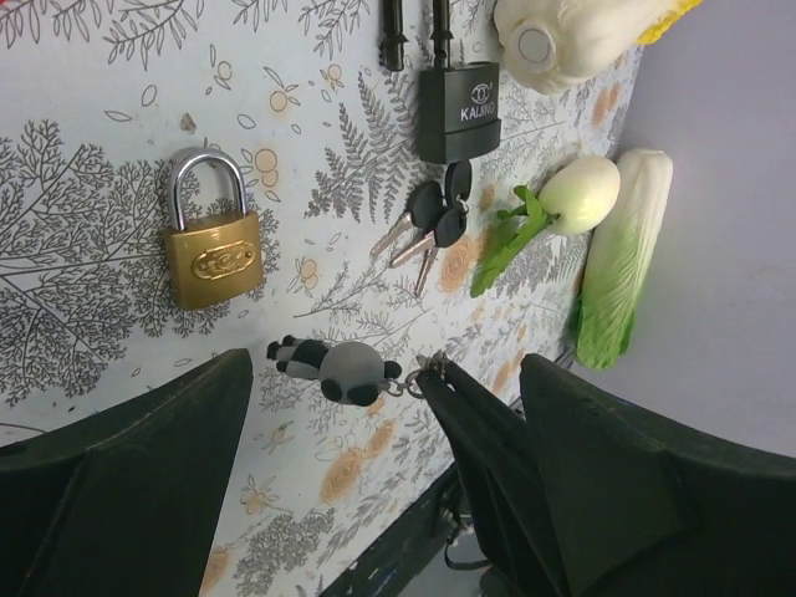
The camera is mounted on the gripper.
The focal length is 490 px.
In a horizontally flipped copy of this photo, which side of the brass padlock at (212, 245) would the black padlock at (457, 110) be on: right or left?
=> left
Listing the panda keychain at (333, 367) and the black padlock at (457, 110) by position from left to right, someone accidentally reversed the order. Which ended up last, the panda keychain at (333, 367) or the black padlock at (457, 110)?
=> the panda keychain
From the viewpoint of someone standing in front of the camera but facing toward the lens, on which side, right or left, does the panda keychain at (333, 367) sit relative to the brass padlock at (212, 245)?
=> left
